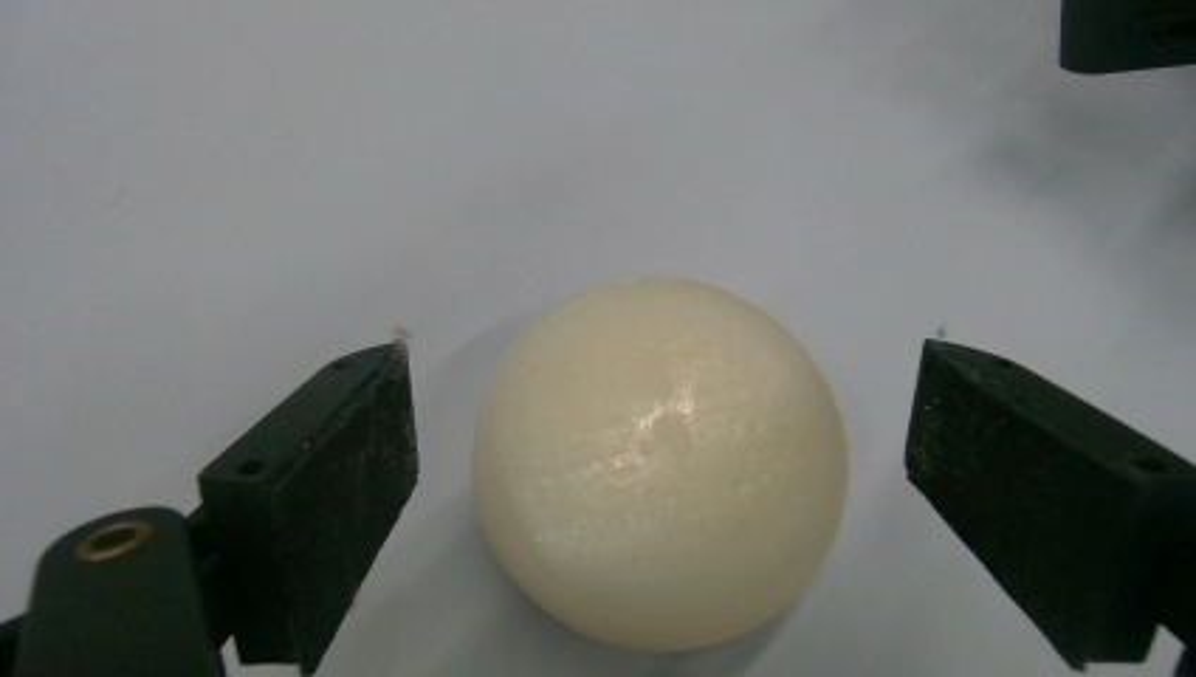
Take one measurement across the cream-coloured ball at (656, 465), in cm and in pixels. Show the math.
Physical size ≈ 6.4 cm
Edge pixels: (475, 465), (844, 465)
Size in pixels = 844 - 475 = 369 px
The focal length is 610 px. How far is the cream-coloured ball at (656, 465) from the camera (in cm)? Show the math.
Distance = focal length · physical size / size in pixels = 610 · 6.4 / 369 = 10.6 cm
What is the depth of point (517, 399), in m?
0.11
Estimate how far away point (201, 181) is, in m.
0.17
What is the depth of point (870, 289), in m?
0.16
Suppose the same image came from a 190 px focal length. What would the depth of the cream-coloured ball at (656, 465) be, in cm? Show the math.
Distance = focal length · physical size / size in pixels = 190 · 6.4 / 369 = 3.3 cm
